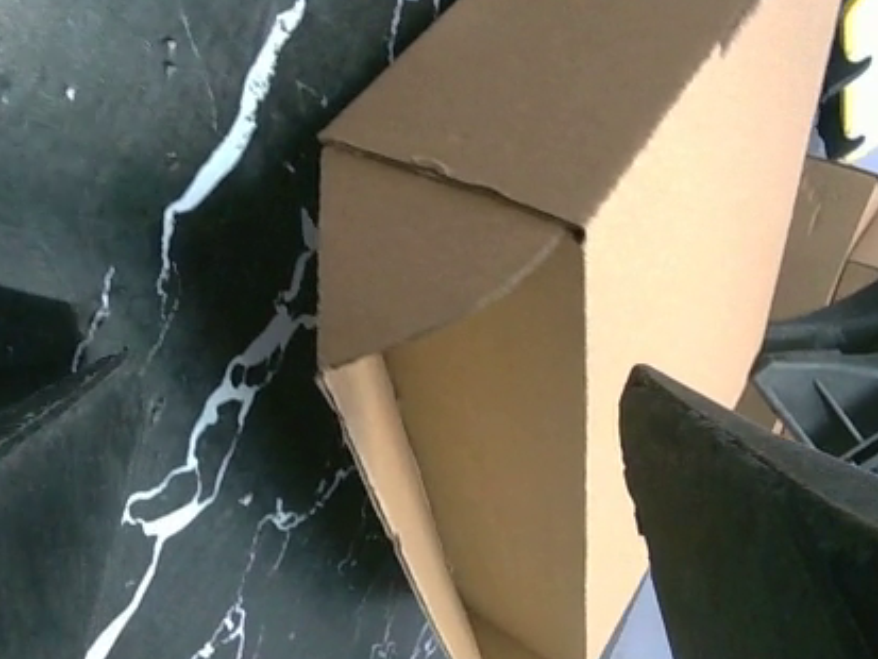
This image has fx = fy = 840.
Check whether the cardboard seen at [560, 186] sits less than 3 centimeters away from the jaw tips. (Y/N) N.
